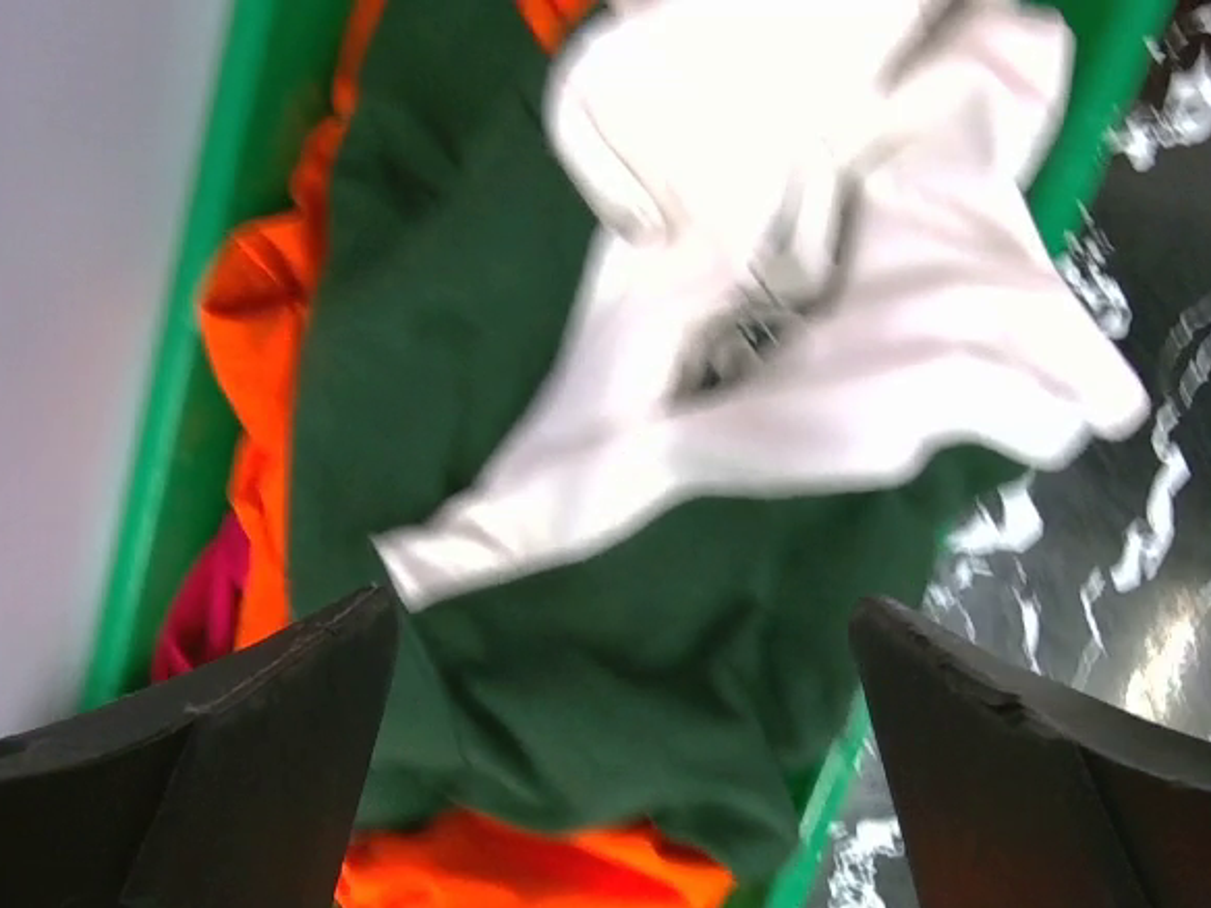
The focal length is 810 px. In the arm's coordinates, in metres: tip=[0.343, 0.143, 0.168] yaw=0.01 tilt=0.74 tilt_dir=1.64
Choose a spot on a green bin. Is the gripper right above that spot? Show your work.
Green bin: at (280, 52)
Spot straight below the gripper: (643, 545)
Error right in the image ≈ -0.111 m
Error up in the image ≈ 0.140 m
Image right, in the arm's axes = (cos(yaw), sin(yaw)) = (cos(0.01), sin(0.01)) = (1.000, 0.010)
Image up, in the arm's axes = (-sin(yaw), cos(yaw)) = (-0.010, 1.000)
Move = error right × image right + error up × image up = -0.111 × (1.000, 0.010) + 0.140 × (-0.010, 1.000) = (-0.112, 0.139) m
Target = tip + move = (0.343, 0.143) + (-0.112, 0.139) = (0.231, 0.282) m
Distance to move = √((-0.112)² + 0.139²) = 0.179 m
Lined up (within 0.02 m)? 0.179 ≥ 0.02, so no
